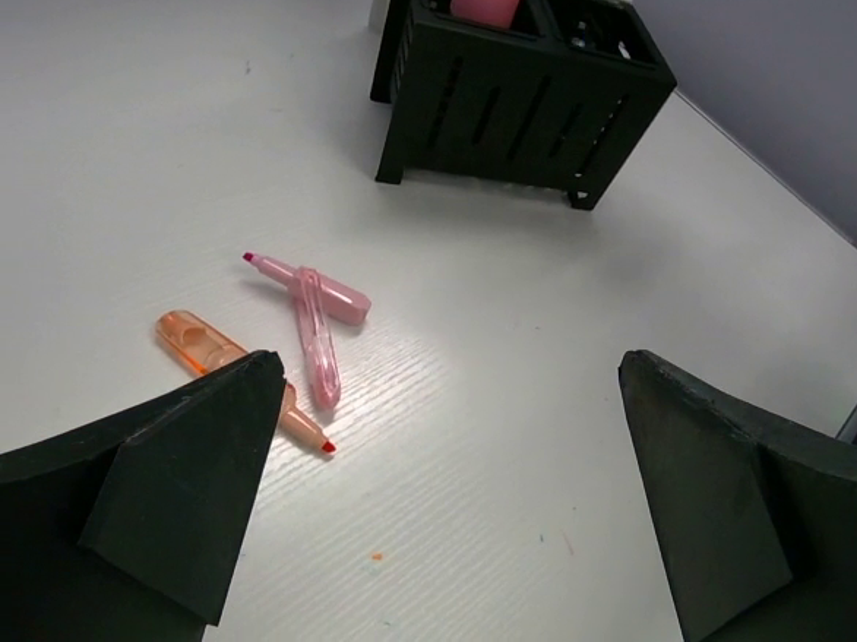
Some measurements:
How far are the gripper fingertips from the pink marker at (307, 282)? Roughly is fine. 20 centimetres
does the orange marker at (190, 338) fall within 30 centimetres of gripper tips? yes
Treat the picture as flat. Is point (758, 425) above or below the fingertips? below
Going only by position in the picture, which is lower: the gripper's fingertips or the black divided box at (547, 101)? the gripper's fingertips
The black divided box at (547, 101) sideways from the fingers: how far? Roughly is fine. right: 6 centimetres
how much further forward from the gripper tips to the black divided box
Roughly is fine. 27 centimetres
